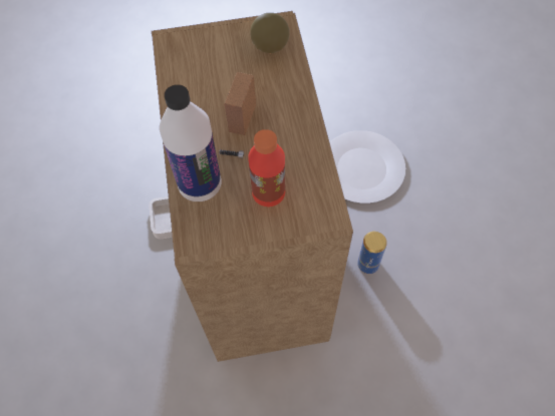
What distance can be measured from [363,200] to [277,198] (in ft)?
2.210

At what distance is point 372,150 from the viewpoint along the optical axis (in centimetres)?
159.2

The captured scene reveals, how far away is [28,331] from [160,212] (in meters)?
0.413

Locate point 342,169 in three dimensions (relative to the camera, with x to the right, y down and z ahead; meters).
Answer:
(0.172, -0.101, 1.565)

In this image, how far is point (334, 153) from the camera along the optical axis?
1.582 m

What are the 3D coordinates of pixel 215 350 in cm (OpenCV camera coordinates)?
(-13.1, 30.0, 125.5)

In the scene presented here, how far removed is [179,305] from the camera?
1.403 meters

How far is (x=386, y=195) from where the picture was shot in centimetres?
151.1

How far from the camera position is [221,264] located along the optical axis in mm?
867

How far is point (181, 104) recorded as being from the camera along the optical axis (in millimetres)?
714

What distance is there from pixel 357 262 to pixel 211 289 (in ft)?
1.879

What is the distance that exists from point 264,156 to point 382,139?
34.44 inches

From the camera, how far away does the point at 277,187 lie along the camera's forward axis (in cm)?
84.1

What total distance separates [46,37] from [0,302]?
2.773ft

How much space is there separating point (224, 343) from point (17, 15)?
129.6 centimetres

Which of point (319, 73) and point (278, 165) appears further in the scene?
point (319, 73)

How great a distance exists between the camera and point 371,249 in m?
1.316

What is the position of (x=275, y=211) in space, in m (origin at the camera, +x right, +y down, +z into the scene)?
(-0.003, 0.004, 0.879)

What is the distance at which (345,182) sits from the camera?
154.6 cm
